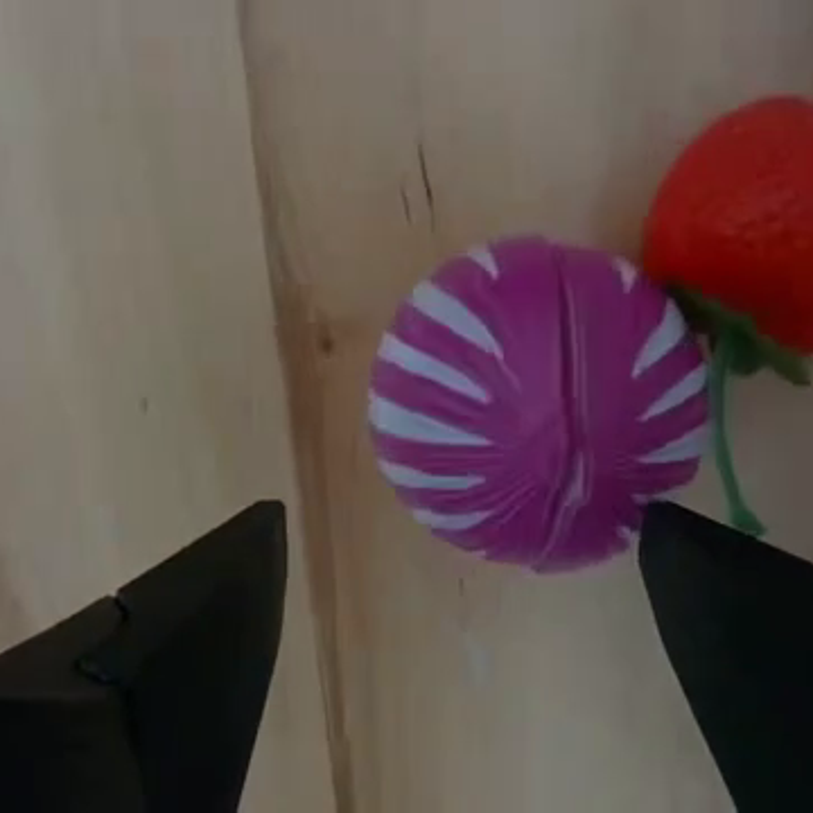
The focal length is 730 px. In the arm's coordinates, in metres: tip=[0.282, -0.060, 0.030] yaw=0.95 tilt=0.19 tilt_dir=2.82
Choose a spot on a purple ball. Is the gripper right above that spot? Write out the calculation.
Purple ball: pixel (538, 405)
Where the gripper would land: (467, 532)
Gap right in the image ≈ 0.010 m
Gap up in the image ≈ 0.021 m
Image right, in the arm's axes = (cos(yaw), sin(yaw)) = (cos(0.95), sin(0.95)) = (0.582, 0.813)
Image up, in the arm's axes = (-sin(yaw), cos(yaw)) = (-0.813, 0.582)
Move = gap right * image right + gap up * image up = 0.010 * (0.582, 0.813) + 0.021 * (-0.813, 0.582) = (-0.011, 0.020) m
Target = tip + move = (0.282, -0.060) + (-0.011, 0.020) = (0.271, -0.040) m
Length of the move = sqrt((-0.011)^2 + 0.020^2) = 0.023 m
Lined up (within 0.02 m)? 0.023 >= 0.02, so no
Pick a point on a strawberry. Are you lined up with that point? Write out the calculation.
Strawberry: pixel (780, 222)
Where the gripper would land: (467, 532)
Gap right in the image ≈ 0.046 m
Gap up in the image ≈ 0.048 m
Image right, in the arm's axes = (cos(yaw), sin(yaw)) = (cos(0.95), sin(0.95)) = (0.582, 0.813)
Image up, in the arm's axes = (-sin(yaw), cos(yaw)) = (-0.813, 0.582)
Move = gap right * image right + gap up * image up = 0.046 * (0.582, 0.813) + 0.048 * (-0.813, 0.582) = (-0.012, 0.065) m
Target = tip + move = (0.282, -0.060) + (-0.012, 0.065) = (0.270, 0.005) m
Length of the move = sqrt((-0.012)^2 + 0.065^2) = 0.066 m
Lined up (within 0.02 m)? 0.066 >= 0.02, so no
